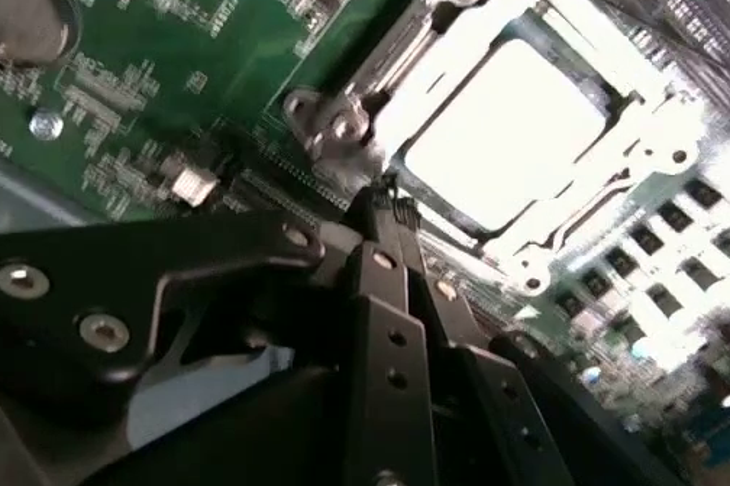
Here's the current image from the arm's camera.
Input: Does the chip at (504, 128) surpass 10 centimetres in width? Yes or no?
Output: No.
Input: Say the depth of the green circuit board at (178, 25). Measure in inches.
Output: 5.7 inches.
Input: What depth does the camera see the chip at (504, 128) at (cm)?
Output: 15.1 centimetres.
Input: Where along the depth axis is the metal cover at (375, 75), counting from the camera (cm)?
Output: 14.5 centimetres.
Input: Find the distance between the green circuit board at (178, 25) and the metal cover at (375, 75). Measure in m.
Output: 0.051 metres.
